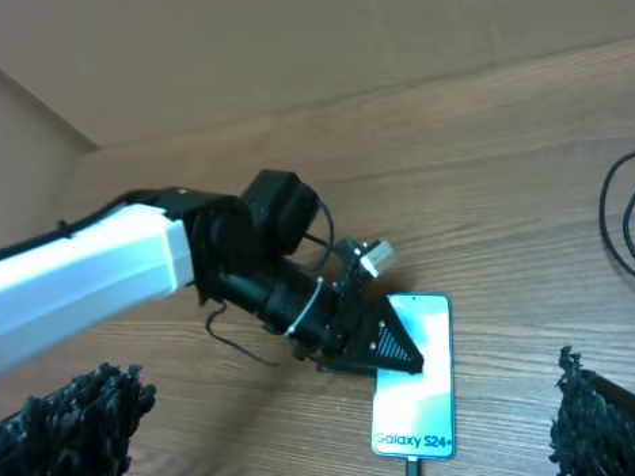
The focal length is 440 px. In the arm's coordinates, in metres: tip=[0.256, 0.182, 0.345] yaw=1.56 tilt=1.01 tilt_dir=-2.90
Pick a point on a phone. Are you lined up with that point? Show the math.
Phone: at (413, 406)
Spot straight below the gripper: (506, 465)
Error right in the image ≈ -0.079 m
Error up in the image ≈ 0.052 m
Image right, in the arm's axes = (cos(yaw), sin(yaw)) = (cos(1.56), sin(1.56)) = (0.011, 1.000)
Image up, in the arm's axes = (-sin(yaw), cos(yaw)) = (-1.000, 0.011)
Move = error right × image right + error up × image up = -0.079 × (0.011, 1.000) + 0.052 × (-1.000, 0.011) = (-0.053, -0.078) m
Target = tip + move = (0.256, 0.182) + (-0.053, -0.078) = (0.203, 0.104) m
Distance to move = √((-0.053)² + (-0.078)²) = 0.094 m
Lined up (within 0.02 m)? 0.094 ≥ 0.02, so no
